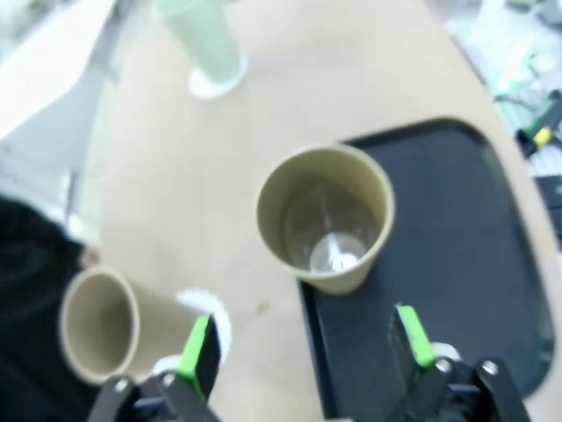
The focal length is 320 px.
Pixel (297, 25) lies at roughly 47.8 cm from the camera.
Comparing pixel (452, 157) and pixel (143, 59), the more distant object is pixel (143, 59).
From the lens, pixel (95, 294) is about 23.6 cm away.
